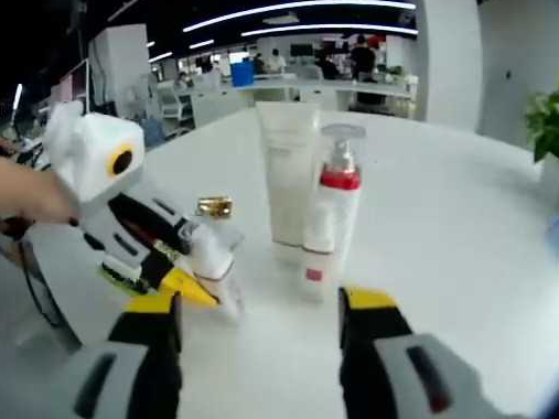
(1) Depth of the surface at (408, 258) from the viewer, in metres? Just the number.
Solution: 0.27
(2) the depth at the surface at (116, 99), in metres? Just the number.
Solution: 3.14
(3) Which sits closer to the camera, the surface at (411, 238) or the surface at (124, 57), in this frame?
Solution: surface at (411, 238)
